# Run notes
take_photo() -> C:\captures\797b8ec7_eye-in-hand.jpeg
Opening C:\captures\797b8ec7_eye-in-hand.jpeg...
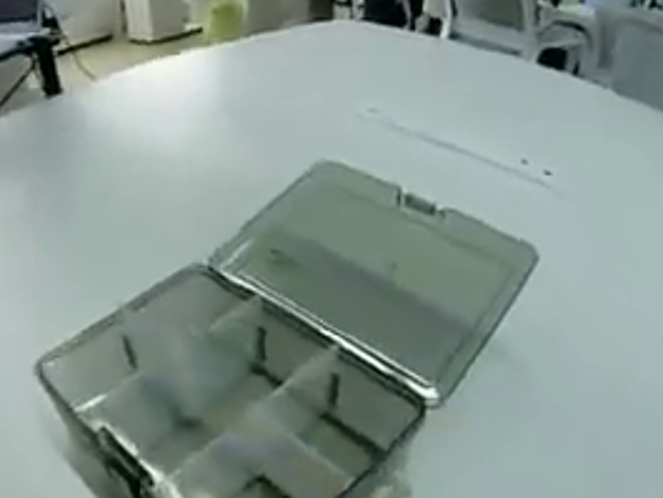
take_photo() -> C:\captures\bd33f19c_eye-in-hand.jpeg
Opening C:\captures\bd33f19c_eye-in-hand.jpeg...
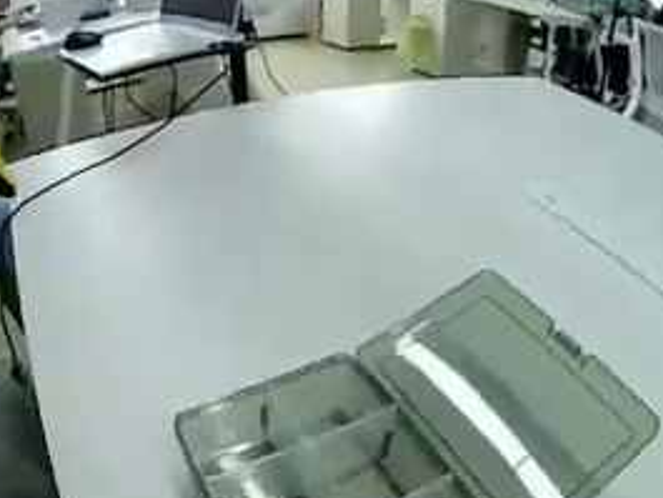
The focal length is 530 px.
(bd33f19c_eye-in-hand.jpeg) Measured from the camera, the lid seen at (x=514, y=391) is 11.6 inches away.
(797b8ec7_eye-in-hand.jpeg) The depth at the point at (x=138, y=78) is 33.0 inches.
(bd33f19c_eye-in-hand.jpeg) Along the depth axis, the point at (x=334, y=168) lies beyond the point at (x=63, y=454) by 15.0 inches.
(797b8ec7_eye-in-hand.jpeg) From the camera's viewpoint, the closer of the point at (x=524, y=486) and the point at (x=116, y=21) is the point at (x=524, y=486).
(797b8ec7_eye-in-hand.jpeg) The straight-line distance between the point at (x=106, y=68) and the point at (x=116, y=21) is 45.1 inches.
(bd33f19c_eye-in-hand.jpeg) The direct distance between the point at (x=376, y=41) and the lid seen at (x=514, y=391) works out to 195.2 inches.
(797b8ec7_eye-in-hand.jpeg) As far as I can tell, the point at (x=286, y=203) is 13.8 inches from the camera.
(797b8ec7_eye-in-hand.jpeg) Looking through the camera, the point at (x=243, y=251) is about 12.7 inches away.
